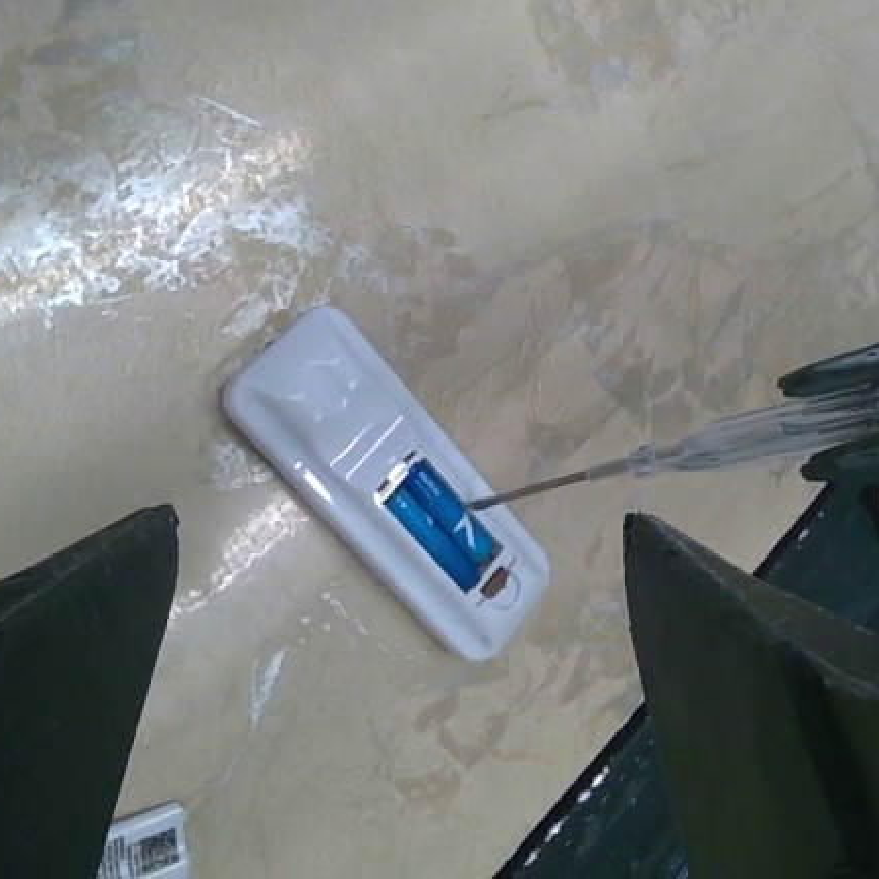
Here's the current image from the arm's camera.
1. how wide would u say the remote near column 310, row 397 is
approximately 4.8 centimeters
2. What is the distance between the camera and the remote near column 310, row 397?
approximately 24.2 centimeters
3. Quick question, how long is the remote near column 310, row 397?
approximately 12.8 centimeters
